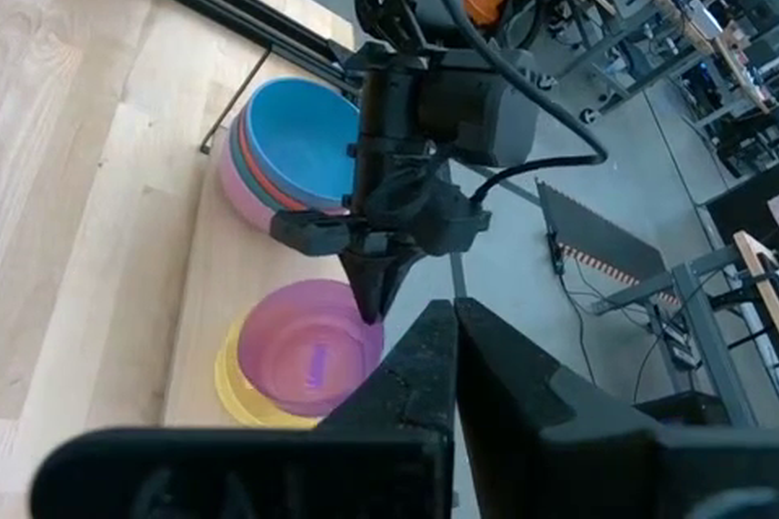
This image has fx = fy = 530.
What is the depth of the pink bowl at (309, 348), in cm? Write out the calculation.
Physical size ≈ 10.3 cm
Edge pixels: (259, 389), (355, 304)
Size in the image = √((355 - 259)² + (389 - 304)²) = 128 px
Depth = focal length × physical size / size in the image = 530 × 10.3 / 128 = 42.6 cm
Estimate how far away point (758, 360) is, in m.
3.711
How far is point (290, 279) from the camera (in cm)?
57.1
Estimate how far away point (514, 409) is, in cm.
6.4
